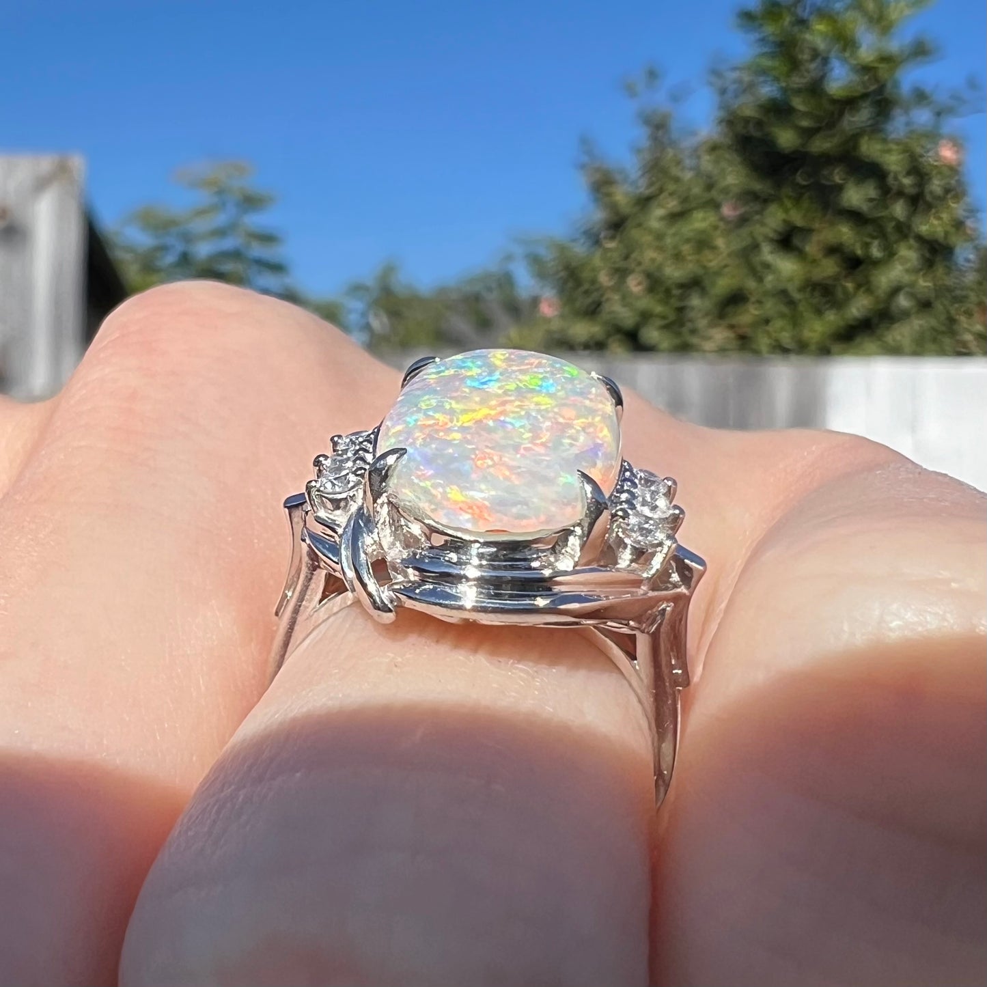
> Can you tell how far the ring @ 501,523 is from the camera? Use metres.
0.066
